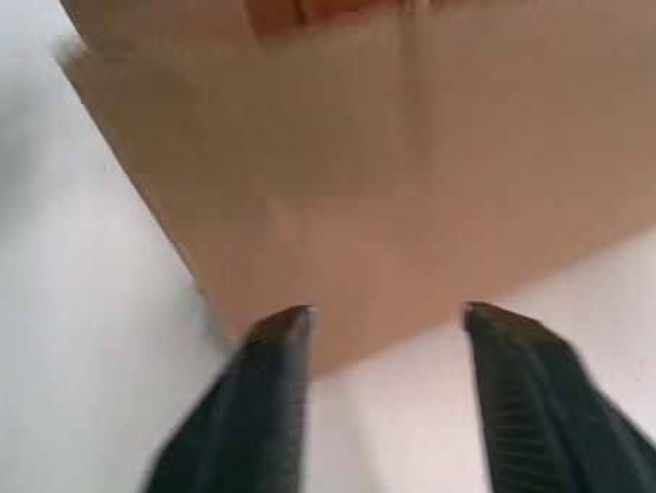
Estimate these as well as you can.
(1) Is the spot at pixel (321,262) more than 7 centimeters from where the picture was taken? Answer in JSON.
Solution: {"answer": true}
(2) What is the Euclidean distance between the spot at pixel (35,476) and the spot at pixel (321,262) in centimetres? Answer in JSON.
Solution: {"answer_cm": 13.5}
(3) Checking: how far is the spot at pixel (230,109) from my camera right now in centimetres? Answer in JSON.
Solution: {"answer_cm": 9.3}
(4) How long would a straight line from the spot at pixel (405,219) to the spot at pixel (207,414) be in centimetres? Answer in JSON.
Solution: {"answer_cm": 7.8}
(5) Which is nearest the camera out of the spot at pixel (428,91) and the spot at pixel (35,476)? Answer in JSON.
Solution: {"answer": "spot at pixel (428,91)"}
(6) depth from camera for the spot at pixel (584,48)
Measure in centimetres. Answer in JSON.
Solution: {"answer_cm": 11.1}
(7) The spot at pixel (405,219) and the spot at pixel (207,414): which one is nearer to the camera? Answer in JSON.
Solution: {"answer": "spot at pixel (207,414)"}
